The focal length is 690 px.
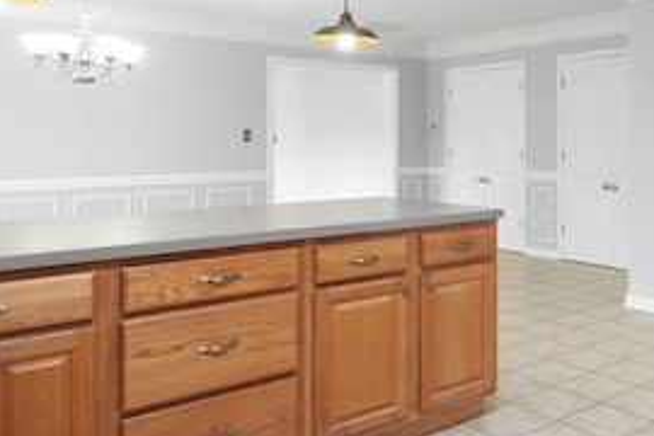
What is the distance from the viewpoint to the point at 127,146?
657 centimetres

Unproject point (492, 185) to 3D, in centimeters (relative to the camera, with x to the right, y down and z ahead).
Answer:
(183, -36, 739)

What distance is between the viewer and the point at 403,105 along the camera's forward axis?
8.03 metres

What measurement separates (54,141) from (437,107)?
3937 mm

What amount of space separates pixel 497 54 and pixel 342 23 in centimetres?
439

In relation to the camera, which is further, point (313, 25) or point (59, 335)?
point (313, 25)

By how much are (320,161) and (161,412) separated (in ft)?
21.9

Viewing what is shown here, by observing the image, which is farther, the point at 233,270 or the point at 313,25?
the point at 313,25

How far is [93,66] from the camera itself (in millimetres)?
5926

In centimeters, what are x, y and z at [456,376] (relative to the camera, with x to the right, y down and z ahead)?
(55, 65, 288)

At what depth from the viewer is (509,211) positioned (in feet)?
23.8

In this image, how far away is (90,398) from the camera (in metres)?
2.20

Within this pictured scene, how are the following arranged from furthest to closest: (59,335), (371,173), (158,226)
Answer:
(371,173)
(158,226)
(59,335)

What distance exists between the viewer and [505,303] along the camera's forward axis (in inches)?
199

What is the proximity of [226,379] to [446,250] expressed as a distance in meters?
0.95

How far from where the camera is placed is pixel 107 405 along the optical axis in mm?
2225

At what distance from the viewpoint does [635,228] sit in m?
4.55

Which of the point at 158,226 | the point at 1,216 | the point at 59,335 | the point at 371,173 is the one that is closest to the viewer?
the point at 59,335

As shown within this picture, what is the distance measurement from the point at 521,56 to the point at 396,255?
4.84 m

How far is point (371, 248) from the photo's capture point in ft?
8.61

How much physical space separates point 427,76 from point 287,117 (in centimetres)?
179

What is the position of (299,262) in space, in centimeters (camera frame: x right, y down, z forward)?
(-7, 14, 249)

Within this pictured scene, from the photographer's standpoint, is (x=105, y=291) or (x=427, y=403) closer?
(x=105, y=291)
